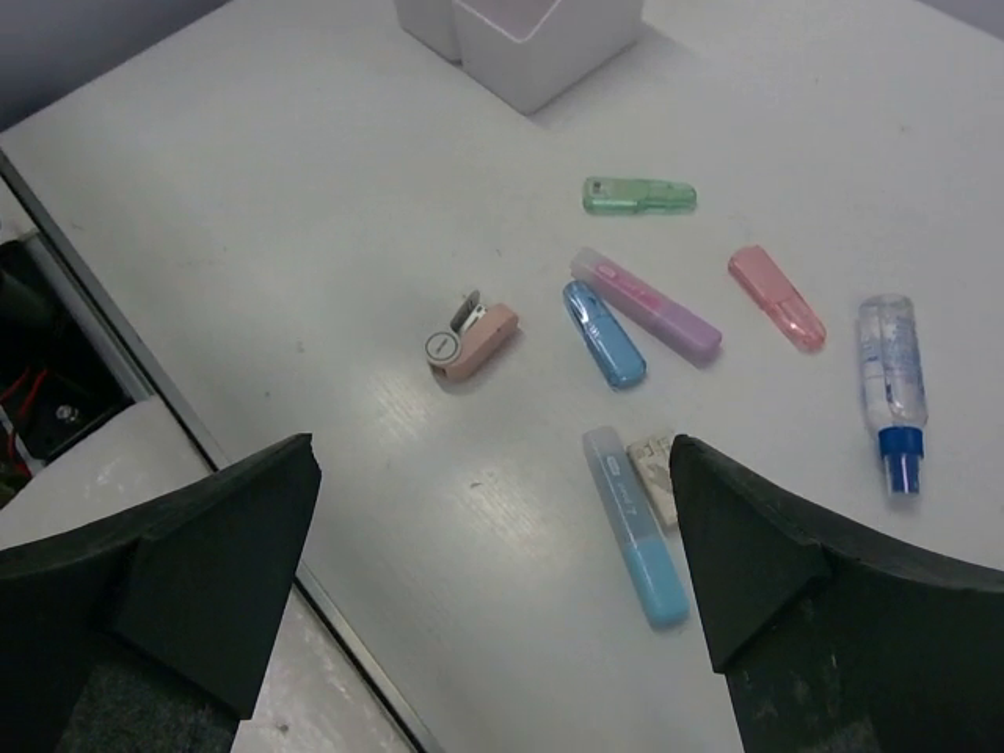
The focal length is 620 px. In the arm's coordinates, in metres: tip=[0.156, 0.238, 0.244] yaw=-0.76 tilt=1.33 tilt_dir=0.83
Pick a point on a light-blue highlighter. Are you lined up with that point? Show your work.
Light-blue highlighter: at (632, 521)
Where the gripper would land if lowered vertically: (544, 580)
Error right in the image ≈ 0.052 m
Error up in the image ≈ 0.030 m
Image right, in the arm's axes = (cos(yaw), sin(yaw)) = (cos(-0.76), sin(-0.76)) = (0.725, -0.689)
Image up, in the arm's axes = (-sin(yaw), cos(yaw)) = (0.689, 0.725)
Move = error right × image right + error up × image up = 0.052 × (0.725, -0.689) + 0.030 × (0.689, 0.725) = (0.058, -0.014) m
New position = tip + move = (0.156, 0.238) + (0.058, -0.014) = (0.214, 0.224) m
Distance to move = √(0.058² + (-0.014)²) = 0.060 m
Lined up (within 0.02 m)? 0.060 ≥ 0.02, so no
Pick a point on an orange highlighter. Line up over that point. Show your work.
Orange highlighter: at (761, 278)
Where the gripper would land if lowered vertically: (544, 580)
Error right in the image ≈ 0.154 m
Error up in the image ≈ 0.198 m
Image right, in the arm's axes = (cos(yaw), sin(yaw)) = (cos(-0.76), sin(-0.76)) = (0.725, -0.689)
Image up, in the arm's axes = (-sin(yaw), cos(yaw)) = (0.689, 0.725)
Move = error right × image right + error up × image up = 0.154 × (0.725, -0.689) + 0.198 × (0.689, 0.725) = (0.248, 0.037) m
New position = tip + move = (0.156, 0.238) + (0.248, 0.037) = (0.404, 0.275) m
Distance to move = √(0.248² + 0.037²) = 0.251 m
Lined up already (within 0.02 m)? 0.251 ≥ 0.02, so no
